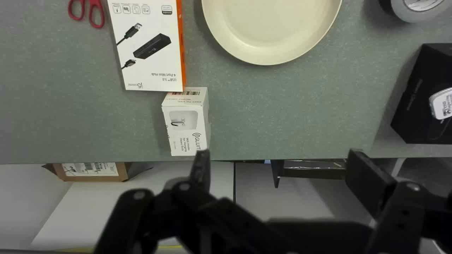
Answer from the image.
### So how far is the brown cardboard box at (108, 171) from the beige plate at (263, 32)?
roughly 78.4 centimeters

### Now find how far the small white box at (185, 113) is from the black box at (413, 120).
roughly 50.0 centimeters

